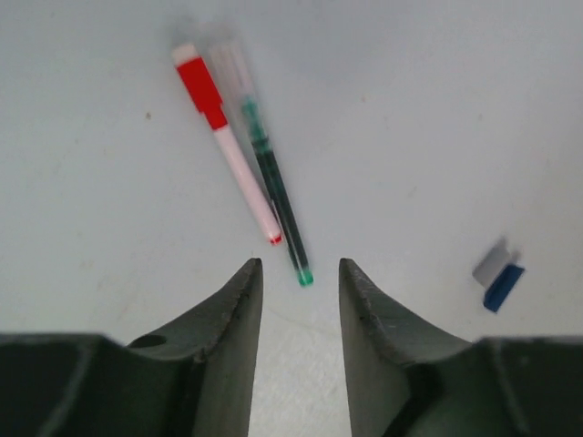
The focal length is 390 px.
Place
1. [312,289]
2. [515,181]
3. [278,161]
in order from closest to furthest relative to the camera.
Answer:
[278,161] < [312,289] < [515,181]

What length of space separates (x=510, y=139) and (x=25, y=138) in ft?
0.927

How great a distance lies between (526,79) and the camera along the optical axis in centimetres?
25.0

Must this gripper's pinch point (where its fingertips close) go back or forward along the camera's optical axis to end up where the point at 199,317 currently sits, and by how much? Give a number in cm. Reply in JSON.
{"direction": "back", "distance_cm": 6.0}

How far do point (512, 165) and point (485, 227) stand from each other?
47 millimetres

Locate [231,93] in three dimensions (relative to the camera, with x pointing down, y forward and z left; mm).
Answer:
(-63, 198, 30)

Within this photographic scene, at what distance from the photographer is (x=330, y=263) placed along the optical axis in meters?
0.248

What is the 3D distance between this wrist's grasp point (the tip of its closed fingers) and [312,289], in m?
0.106

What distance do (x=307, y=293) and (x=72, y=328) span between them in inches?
5.25

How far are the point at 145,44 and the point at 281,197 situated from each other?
0.099 metres

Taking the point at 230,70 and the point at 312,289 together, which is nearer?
the point at 230,70

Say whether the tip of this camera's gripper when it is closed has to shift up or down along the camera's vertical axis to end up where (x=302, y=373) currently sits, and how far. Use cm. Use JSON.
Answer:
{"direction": "down", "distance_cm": 8.9}

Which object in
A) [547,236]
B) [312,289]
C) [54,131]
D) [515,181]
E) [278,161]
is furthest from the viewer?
[547,236]

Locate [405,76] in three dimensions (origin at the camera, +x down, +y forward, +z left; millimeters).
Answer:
(-82, 225, -67)

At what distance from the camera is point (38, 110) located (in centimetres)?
17.9

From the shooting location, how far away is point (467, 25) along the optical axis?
22.7cm

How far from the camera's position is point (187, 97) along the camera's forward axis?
0.195 metres

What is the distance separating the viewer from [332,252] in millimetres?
246

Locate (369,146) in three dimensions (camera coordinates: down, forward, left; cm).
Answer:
(-4.3, 23.2, -4.7)

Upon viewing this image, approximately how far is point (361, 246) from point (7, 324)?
199 mm

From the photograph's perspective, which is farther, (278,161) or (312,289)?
(312,289)

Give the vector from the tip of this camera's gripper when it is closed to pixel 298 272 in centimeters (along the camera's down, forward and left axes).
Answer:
(1.5, 8.8, -0.1)

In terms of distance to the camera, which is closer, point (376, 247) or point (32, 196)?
point (32, 196)

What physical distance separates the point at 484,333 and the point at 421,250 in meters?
0.108

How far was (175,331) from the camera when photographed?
81mm

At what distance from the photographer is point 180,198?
209 mm

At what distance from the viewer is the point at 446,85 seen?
0.769ft
